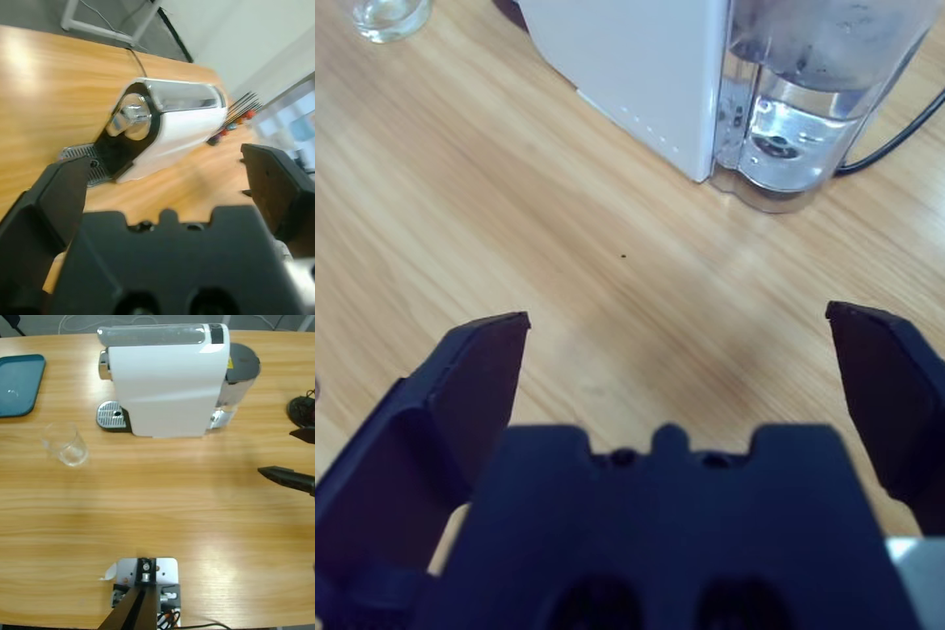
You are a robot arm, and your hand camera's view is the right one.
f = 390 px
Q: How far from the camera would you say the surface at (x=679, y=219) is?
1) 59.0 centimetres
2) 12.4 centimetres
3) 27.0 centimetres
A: 3) 27.0 centimetres
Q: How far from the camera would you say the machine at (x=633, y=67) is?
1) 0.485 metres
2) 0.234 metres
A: 2) 0.234 metres
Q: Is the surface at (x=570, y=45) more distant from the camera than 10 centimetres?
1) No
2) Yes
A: 2) Yes
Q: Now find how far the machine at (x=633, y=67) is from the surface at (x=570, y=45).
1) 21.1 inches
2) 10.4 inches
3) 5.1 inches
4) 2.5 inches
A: 4) 2.5 inches
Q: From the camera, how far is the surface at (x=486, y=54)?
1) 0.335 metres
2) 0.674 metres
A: 1) 0.335 metres
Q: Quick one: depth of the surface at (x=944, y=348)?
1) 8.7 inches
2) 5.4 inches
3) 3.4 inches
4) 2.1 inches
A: 1) 8.7 inches
